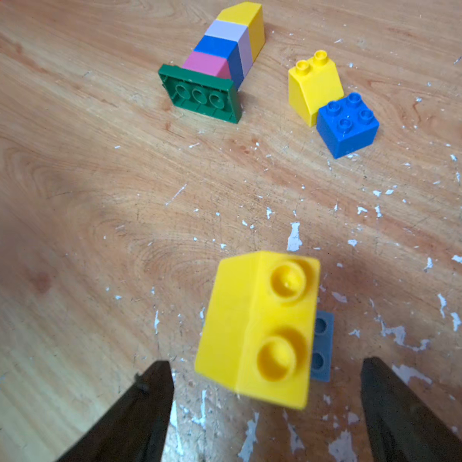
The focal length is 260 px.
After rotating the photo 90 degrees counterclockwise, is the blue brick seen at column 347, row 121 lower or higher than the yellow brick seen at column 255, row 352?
higher
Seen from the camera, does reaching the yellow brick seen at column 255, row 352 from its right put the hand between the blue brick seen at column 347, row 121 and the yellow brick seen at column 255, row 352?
yes
